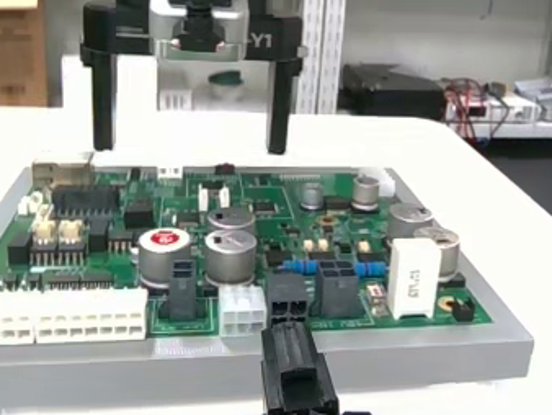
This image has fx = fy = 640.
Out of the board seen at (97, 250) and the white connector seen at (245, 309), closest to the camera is the white connector.
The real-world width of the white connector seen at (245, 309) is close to 1.4 cm.
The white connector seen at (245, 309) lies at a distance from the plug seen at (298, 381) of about 8.4 cm.
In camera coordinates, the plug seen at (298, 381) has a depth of 12.2 cm.
